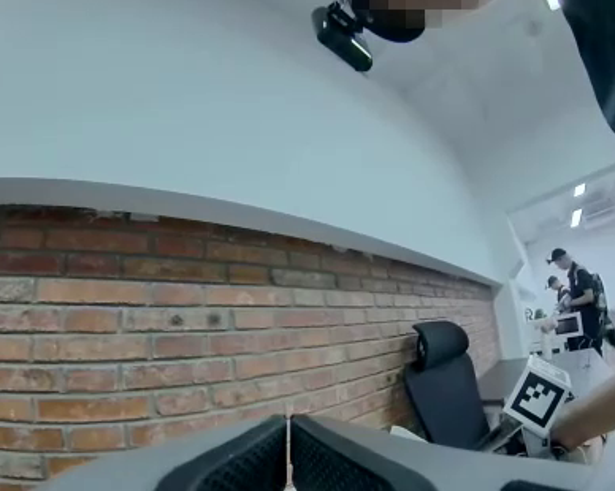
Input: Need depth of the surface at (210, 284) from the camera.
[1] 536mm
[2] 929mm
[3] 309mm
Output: 1
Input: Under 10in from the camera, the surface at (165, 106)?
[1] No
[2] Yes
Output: 1
